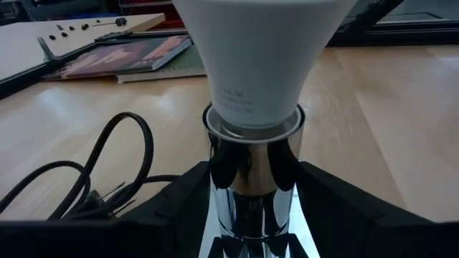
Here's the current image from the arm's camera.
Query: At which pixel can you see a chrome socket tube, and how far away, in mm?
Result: <222, 186>, 100 mm
